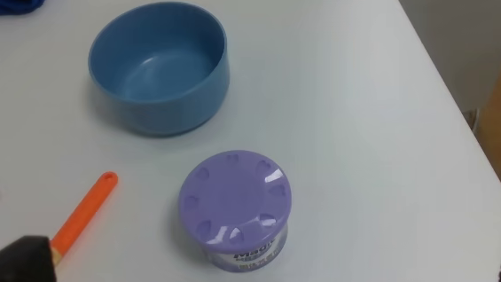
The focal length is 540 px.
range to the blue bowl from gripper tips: 40 cm.
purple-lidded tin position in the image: column 238, row 207
